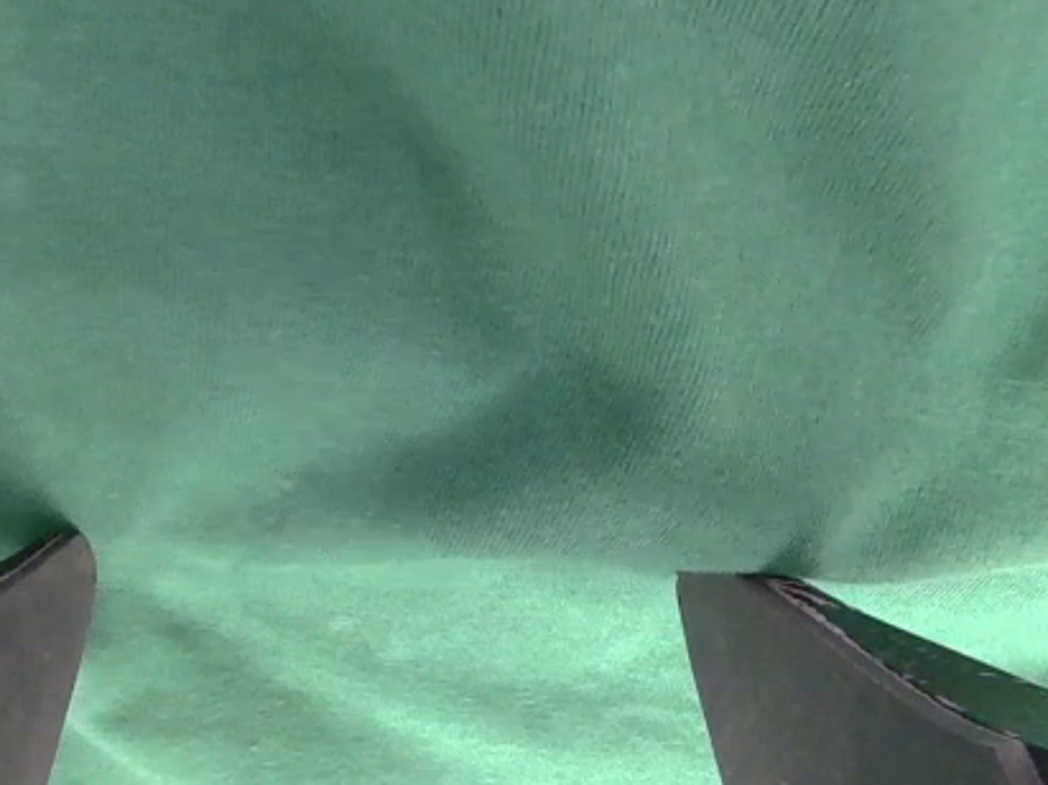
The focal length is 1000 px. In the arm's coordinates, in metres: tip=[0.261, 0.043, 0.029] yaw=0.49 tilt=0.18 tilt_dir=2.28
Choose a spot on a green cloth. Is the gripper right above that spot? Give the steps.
Green cloth: pixel (444, 228)
Spot straight below the gripper: (366, 571)
Gap right in the picture ≈ 0.010 m
Gap up in the picture ≈ 0.056 m
Picture right, in the arm's axes = (cos(yaw), sin(yaw)) = (cos(0.49), sin(0.49)) = (0.882, 0.471)
Picture up, in the arm's axes = (-sin(yaw), cos(yaw)) = (-0.471, 0.882)
Move = gap right × picture right + gap up × picture up = 0.010 × (0.882, 0.471) + 0.056 × (-0.471, 0.882) = (-0.018, 0.054) m
Target = tip + move = (0.261, 0.043) + (-0.018, 0.054) = (0.243, 0.097) m
Distance to move = √((-0.018)² + 0.054²) = 0.057 m
Lined up (within 0.02 m)? 0.057 ≥ 0.02, so no
